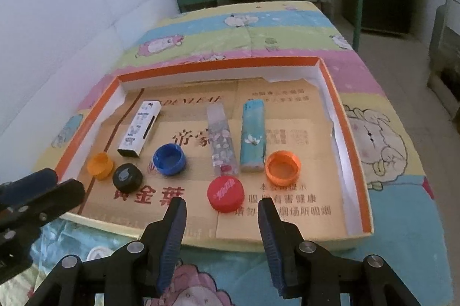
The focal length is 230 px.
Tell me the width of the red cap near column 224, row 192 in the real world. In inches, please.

1.2 inches

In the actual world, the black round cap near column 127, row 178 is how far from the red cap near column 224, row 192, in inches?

3.7 inches

